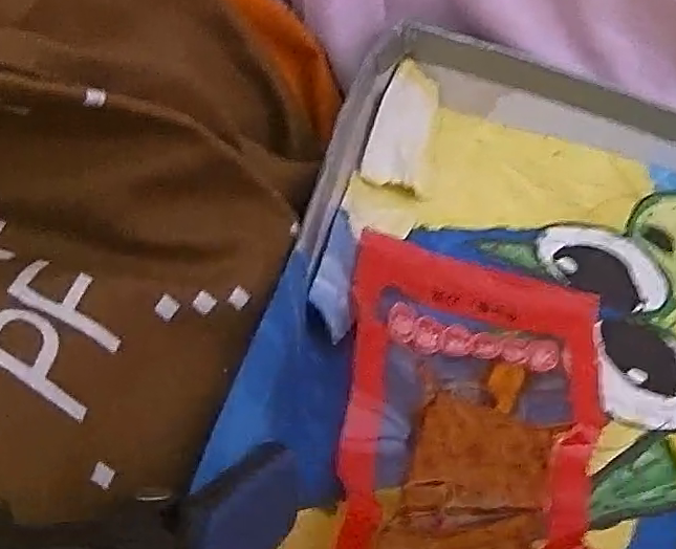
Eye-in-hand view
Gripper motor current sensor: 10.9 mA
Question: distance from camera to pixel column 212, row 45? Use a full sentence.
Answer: The depth of pixel column 212, row 45 is 21.0cm.

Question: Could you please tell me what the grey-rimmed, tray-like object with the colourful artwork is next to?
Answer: It is next to a brown fabric item.

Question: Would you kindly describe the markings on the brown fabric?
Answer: It has pale letters, including a P and an F, along with small pale squares.

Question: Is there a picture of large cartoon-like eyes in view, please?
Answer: Yes, there is.

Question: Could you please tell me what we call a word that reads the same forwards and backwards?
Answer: A palindrome.

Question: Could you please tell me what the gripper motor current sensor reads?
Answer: The gripper motor current sensor reads 10.9 mA.

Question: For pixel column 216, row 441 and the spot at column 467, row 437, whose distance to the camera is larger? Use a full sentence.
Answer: Between pixel column 216, row 441 and the spot at column 467, row 437, the one lying at greater depth is the spot at column 467, row 437.

